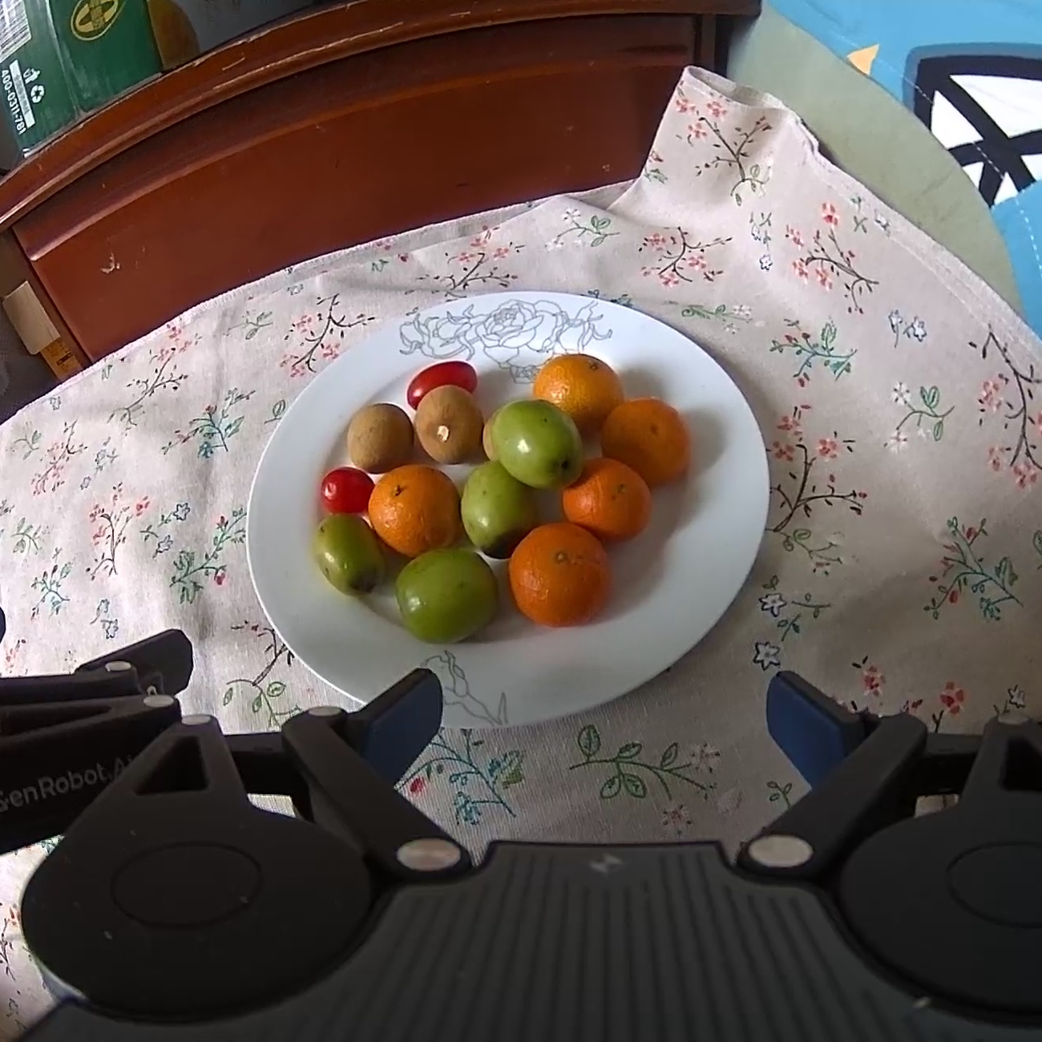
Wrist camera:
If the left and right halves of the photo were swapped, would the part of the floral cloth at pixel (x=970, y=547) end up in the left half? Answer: Yes
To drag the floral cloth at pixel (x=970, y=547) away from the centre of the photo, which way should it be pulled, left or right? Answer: Right
